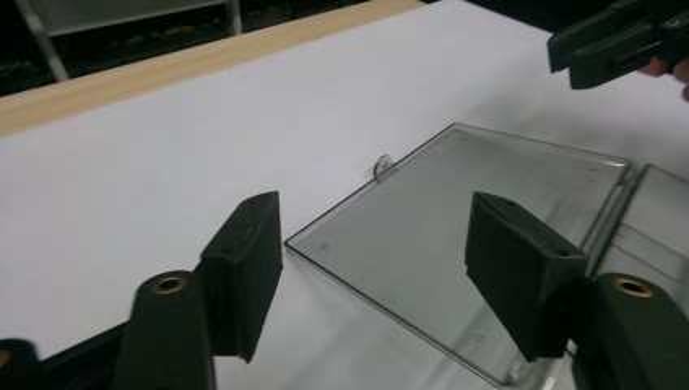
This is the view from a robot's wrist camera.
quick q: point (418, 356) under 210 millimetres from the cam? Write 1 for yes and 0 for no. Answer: 1
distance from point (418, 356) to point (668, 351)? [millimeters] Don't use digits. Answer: One hundred twenty-seven millimetres
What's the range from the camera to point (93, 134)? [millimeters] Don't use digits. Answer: Two hundred fifty-one millimetres
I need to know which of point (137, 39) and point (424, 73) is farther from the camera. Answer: Point (137, 39)
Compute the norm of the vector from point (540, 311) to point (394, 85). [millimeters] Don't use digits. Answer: Three hundred one millimetres
